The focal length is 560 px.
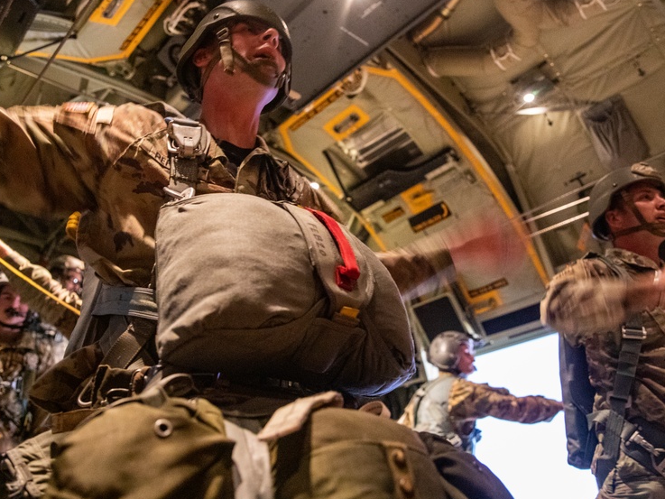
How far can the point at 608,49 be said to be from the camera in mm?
4787

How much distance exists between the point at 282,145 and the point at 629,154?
3.15 meters

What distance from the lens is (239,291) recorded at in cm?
104

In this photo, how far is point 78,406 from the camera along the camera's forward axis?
5.03ft

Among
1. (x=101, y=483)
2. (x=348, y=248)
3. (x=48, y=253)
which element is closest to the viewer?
(x=101, y=483)

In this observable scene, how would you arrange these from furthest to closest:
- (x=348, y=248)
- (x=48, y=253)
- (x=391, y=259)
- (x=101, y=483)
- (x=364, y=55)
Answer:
(x=48, y=253)
(x=364, y=55)
(x=391, y=259)
(x=348, y=248)
(x=101, y=483)

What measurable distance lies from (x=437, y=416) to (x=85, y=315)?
162 inches

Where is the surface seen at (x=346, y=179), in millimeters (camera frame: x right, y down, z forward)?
(140, -729, 5779)

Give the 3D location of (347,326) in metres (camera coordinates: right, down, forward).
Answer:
(0.03, 0.16, 1.19)

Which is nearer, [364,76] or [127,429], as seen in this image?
[127,429]

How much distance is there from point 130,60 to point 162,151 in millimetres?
3606

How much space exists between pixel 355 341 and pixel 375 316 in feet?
0.25

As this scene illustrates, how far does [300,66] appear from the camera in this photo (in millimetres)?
4151

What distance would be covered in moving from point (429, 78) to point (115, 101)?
2940 millimetres

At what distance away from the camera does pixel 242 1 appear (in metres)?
2.01

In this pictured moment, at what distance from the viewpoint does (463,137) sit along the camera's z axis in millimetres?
5208

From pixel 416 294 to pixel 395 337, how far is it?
2.03 feet

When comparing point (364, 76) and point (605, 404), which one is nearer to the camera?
point (605, 404)

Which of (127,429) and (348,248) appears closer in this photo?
(127,429)

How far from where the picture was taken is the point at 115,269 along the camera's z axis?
59.3 inches

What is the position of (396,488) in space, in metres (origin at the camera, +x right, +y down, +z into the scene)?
(0.11, 0.39, 0.94)

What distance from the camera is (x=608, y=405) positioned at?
2771mm

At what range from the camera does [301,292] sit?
1.14m
